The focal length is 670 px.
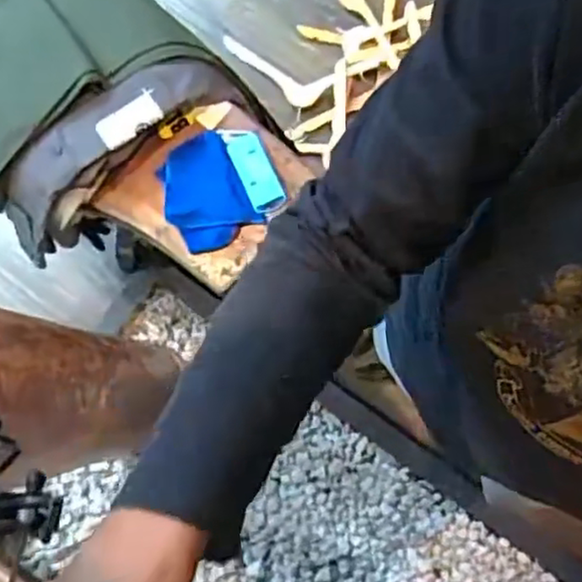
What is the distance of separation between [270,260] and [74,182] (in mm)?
728

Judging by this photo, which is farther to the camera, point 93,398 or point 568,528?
point 568,528

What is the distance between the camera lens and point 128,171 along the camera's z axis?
1043mm

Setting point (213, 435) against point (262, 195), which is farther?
point (262, 195)

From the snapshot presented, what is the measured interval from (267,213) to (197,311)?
45.8 centimetres

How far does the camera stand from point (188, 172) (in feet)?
3.378

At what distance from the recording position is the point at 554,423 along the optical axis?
17.15 inches

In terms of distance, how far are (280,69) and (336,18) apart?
18.1 centimetres

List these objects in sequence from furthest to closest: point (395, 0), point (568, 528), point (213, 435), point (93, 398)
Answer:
point (395, 0) > point (568, 528) > point (93, 398) > point (213, 435)

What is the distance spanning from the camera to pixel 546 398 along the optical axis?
0.423 m

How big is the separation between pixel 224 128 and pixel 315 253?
29.06 inches

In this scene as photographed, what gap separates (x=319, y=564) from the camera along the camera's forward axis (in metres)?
1.317

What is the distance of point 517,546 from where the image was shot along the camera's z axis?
4.265ft

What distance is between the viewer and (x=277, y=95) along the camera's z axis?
1470 millimetres

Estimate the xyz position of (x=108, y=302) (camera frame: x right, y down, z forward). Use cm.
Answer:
(-39.1, 2.4, 145.8)

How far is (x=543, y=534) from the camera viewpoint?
1.298m

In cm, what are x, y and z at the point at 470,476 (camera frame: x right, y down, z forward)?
(35.8, 36.9, 132.1)

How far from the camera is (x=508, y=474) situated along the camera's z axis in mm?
1312

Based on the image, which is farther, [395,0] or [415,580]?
[395,0]

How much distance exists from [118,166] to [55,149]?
91 mm

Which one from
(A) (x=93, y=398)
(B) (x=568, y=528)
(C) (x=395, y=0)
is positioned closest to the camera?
(A) (x=93, y=398)

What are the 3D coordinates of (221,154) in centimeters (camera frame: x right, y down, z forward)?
(-10.7, -21.1, 103.4)

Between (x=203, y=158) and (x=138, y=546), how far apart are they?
32.18 inches
